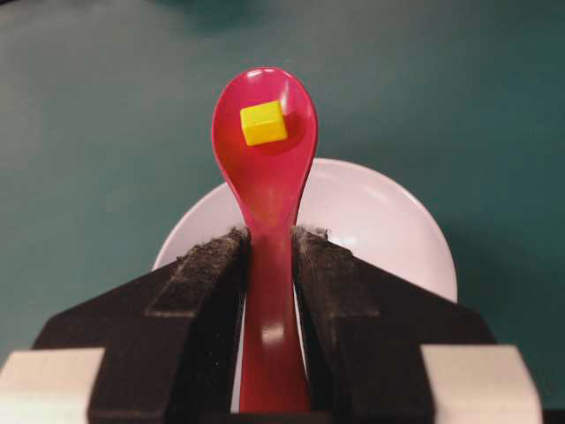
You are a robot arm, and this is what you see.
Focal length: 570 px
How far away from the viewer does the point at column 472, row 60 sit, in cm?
About 41 cm from the camera.

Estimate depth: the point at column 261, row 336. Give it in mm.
Depth: 154 mm.

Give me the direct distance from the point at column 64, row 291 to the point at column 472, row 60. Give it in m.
Somewhere around 0.32 m.

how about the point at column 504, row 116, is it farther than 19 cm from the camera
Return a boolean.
True

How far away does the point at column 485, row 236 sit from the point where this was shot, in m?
Roughly 0.34 m from the viewpoint.

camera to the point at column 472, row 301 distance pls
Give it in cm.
It's about 32 cm away.

